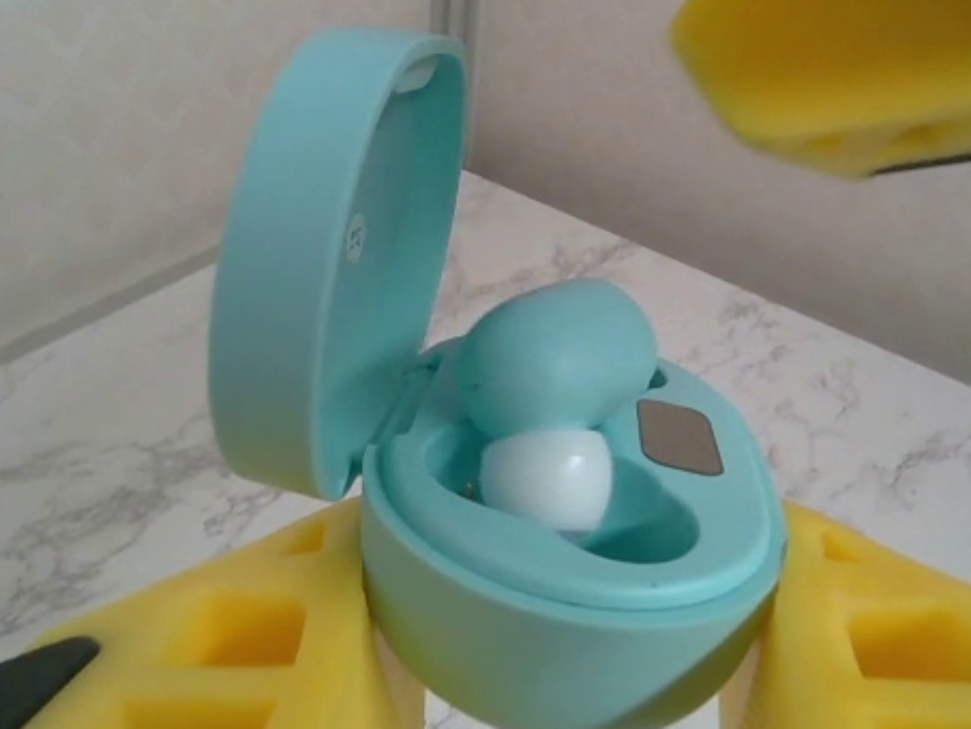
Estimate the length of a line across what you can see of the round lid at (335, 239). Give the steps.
True span ≈ 4.9 cm
Opposite edges: (274, 485), (388, 32)
Span in the image = √((388 − 274)² + (485 − 32)²) = 467 px
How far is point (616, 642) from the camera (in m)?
0.065
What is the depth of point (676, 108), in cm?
75.9
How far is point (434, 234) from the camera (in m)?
0.128
